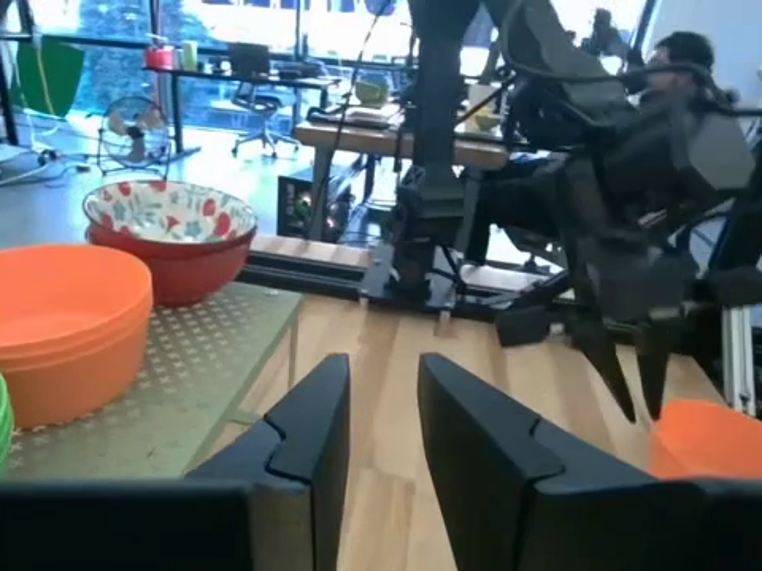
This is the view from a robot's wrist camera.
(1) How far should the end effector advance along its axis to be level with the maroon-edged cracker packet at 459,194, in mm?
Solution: no maroon-edged cracker packet in this image
